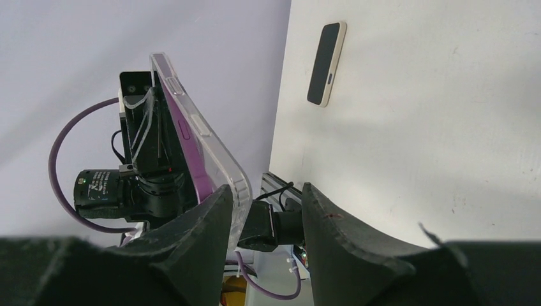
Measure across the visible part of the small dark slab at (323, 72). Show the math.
Real size: about 14.6 cm
Endpoints: (316, 104), (335, 23)
Size in the image = sqrt((335 - 316)^2 + (104 - 23)^2) = 83 px
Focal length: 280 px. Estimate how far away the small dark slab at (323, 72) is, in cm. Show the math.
Distance = focal length * real size / size in the image = 280 * 14.6 / 83 = 49.3 cm
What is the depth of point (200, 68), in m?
0.731
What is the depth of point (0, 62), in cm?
60.4
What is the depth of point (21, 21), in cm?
60.5
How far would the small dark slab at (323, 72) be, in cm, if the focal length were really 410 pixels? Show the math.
Distance = focal length * real size / size in the image = 410 * 14.6 / 83 = 72.1 cm
